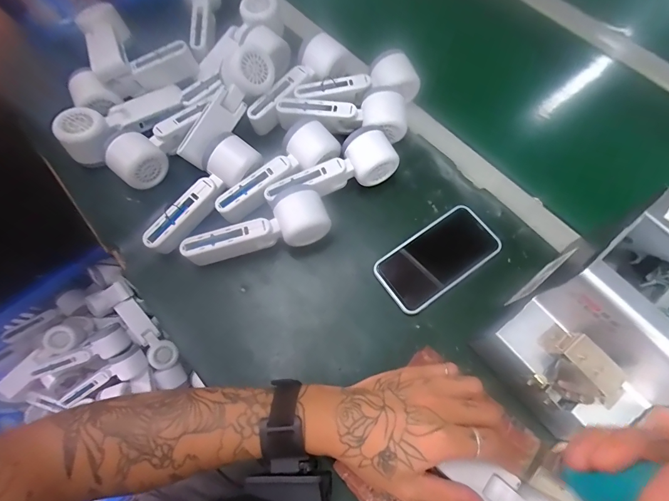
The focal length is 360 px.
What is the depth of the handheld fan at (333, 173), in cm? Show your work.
Edges: (269, 203), (383, 132)
Real size: about 16.3 cm
Size in the image = sqrt((383 - 269)^2 + (203 - 132)^2) = 134 px
Depth = focal length * real size / size in the image = 360 * 16.3 / 134 = 43.8 cm
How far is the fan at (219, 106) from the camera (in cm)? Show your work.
Edges: (265, 51), (182, 157)
Real size: about 17.1 cm
Size in the image = sqrt((265 - 182)^2 + (157 - 51)^2) = 135 px
Depth = focal length * real size / size in the image = 360 * 17.1 / 135 = 45.6 cm
